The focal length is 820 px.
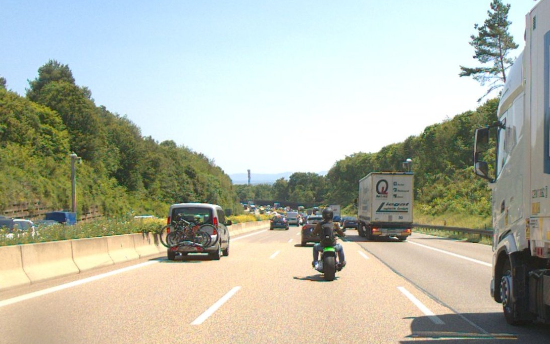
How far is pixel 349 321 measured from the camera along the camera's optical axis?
11428 millimetres

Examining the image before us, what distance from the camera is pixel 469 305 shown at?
1343 centimetres

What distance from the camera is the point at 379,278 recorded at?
18.9 m

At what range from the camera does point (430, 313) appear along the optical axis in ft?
40.2

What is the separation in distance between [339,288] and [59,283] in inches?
240

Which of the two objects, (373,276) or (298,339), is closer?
(298,339)

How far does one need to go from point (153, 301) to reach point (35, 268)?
204 inches

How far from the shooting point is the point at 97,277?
19574 mm

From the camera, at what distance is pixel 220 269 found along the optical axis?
22248 millimetres

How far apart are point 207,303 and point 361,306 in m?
2.59

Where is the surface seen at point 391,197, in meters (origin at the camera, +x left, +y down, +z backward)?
(-6.91, 1.42, -48.02)

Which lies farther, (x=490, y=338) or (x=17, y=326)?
(x=17, y=326)

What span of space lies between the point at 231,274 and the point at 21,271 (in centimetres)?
516

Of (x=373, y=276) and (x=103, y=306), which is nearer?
(x=103, y=306)

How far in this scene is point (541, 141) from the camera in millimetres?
9778

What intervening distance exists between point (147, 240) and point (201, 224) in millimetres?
4597

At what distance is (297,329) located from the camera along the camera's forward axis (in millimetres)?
10587

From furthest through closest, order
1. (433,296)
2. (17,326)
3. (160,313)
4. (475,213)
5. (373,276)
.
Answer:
(475,213)
(373,276)
(433,296)
(160,313)
(17,326)

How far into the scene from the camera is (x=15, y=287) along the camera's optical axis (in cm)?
1665

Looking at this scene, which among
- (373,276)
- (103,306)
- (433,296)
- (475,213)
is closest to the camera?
(103,306)

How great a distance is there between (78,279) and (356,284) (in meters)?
6.27

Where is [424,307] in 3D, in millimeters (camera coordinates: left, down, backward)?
(-2433, 2105, -13081)

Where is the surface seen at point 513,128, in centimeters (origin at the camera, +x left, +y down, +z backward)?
(-352, -61, -1185)
